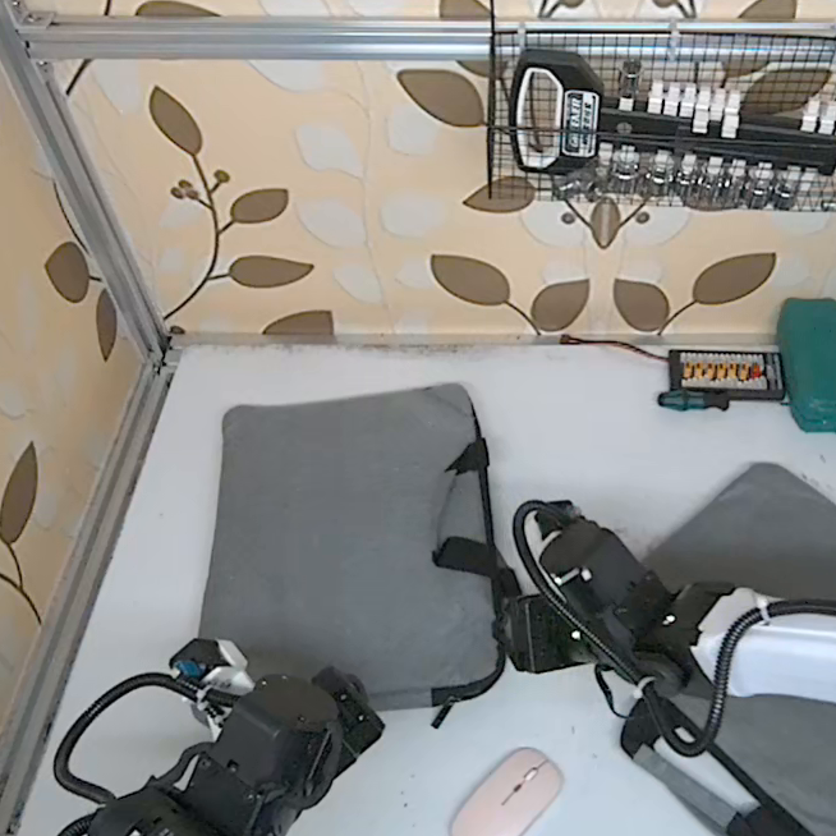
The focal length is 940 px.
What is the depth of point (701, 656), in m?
0.664
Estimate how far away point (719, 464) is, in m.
1.095
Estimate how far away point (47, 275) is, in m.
1.040
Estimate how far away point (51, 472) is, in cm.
101.2
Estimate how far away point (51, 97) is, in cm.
99.1
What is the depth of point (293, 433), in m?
1.111
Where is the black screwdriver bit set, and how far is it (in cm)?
(698, 379), 117.3 cm
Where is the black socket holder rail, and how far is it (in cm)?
(560, 122), 86.8 cm
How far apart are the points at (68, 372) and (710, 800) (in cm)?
83.6
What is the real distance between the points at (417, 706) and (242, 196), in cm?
61.9
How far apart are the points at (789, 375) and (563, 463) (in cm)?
31.1
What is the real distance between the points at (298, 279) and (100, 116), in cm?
28.5
